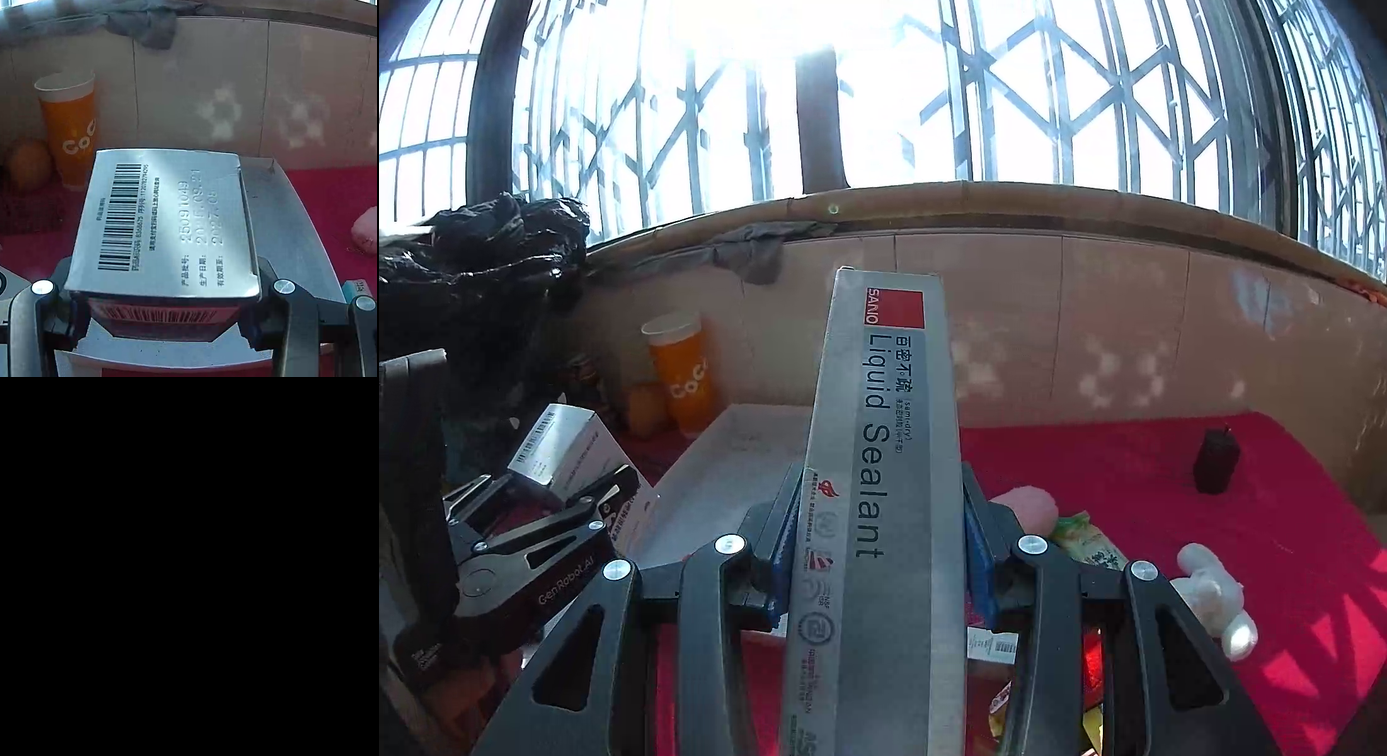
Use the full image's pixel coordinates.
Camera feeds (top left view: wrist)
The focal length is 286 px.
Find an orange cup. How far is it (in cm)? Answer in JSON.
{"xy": [70, 133], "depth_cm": 36.8}
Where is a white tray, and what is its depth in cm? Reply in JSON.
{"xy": [299, 215], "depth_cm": 32.1}
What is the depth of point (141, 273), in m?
0.07
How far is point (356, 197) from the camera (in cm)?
38.5
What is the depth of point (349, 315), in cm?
6.2
